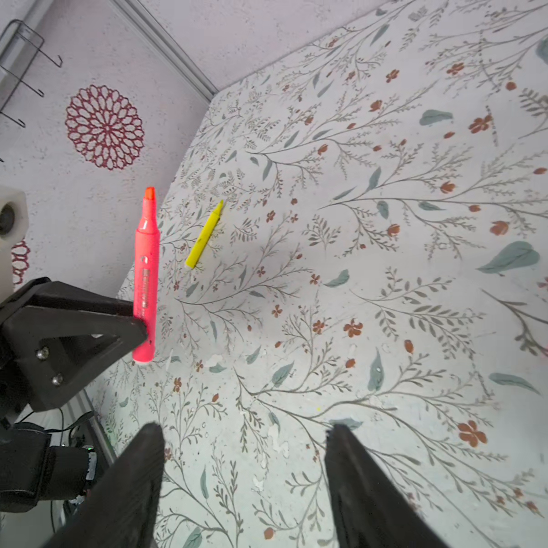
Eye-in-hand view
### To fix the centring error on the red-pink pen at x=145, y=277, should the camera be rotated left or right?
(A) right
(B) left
B

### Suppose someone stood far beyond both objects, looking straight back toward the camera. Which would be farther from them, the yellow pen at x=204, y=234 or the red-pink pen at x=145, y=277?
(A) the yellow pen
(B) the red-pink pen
B

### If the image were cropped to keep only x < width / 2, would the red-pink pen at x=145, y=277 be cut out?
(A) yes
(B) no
B

